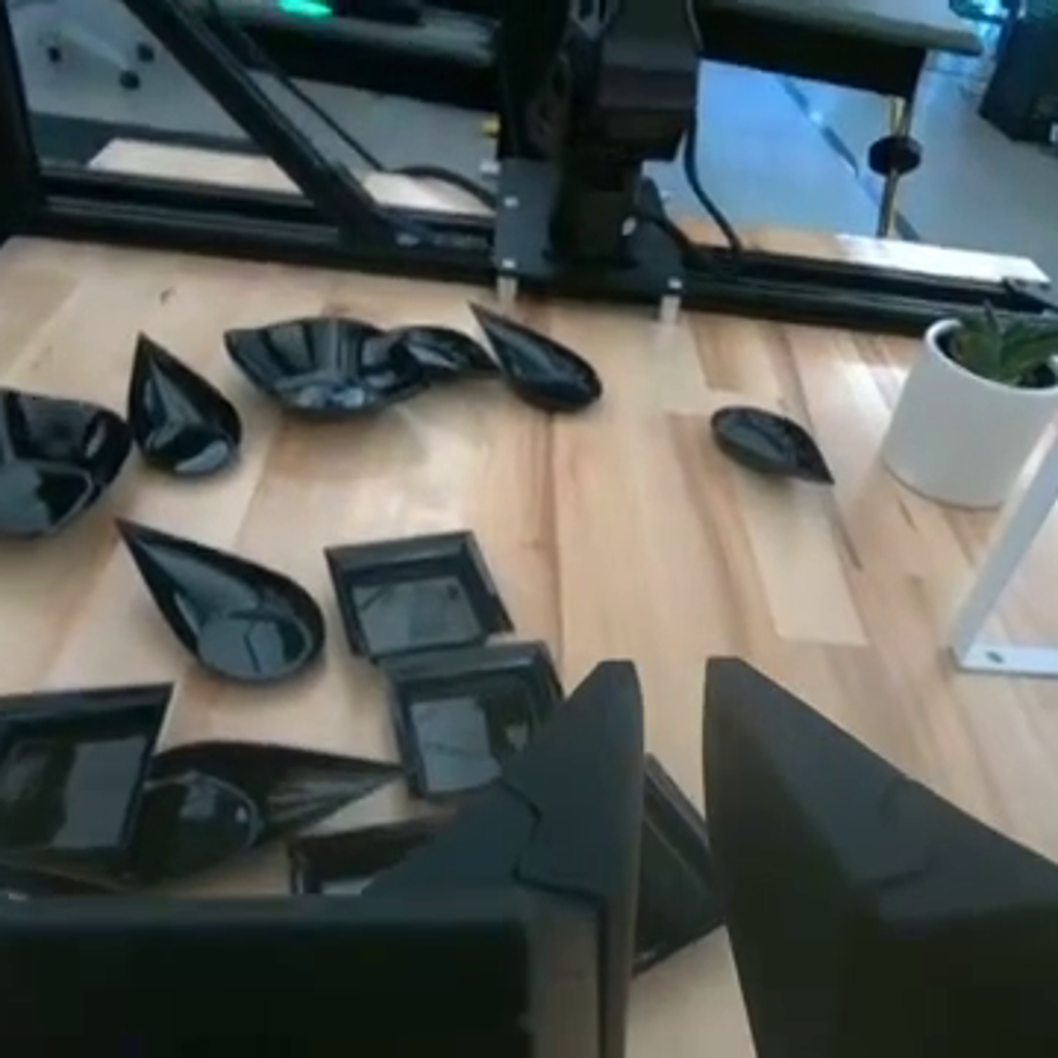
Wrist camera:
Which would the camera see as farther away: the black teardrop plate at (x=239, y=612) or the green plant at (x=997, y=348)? the green plant
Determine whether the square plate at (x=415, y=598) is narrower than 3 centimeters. no
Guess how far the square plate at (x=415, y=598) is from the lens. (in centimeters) roughly 38.5 centimeters
